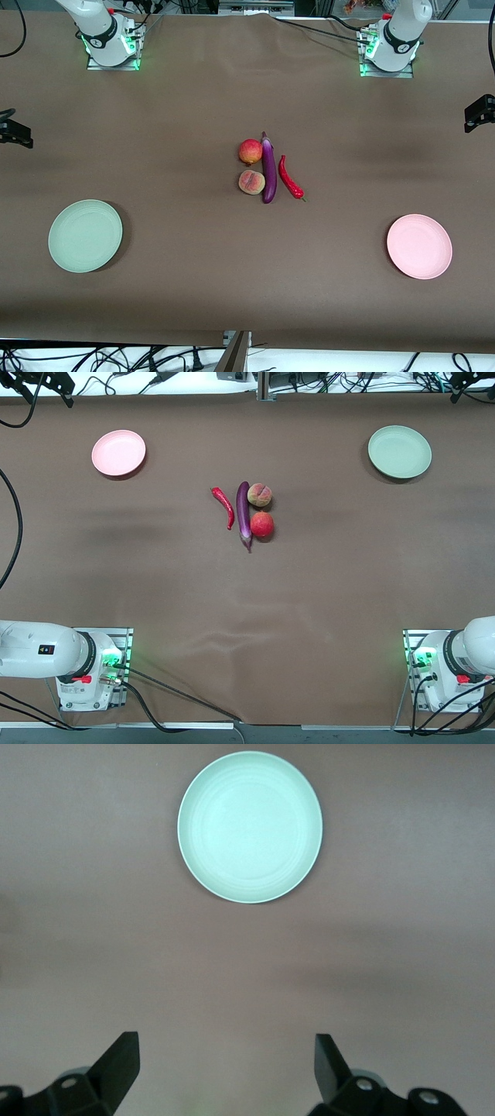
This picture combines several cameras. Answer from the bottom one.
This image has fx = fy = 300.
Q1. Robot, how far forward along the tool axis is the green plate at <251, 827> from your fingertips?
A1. 34.7 centimeters

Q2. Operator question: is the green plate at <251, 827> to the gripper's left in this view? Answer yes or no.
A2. no

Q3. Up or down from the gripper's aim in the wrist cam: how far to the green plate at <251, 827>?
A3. up by 19.0 centimeters

